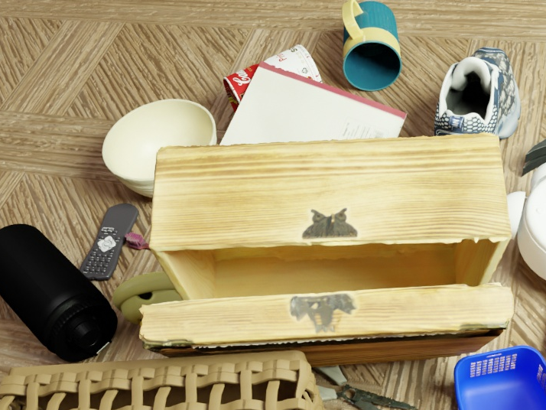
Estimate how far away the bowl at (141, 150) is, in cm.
93.9
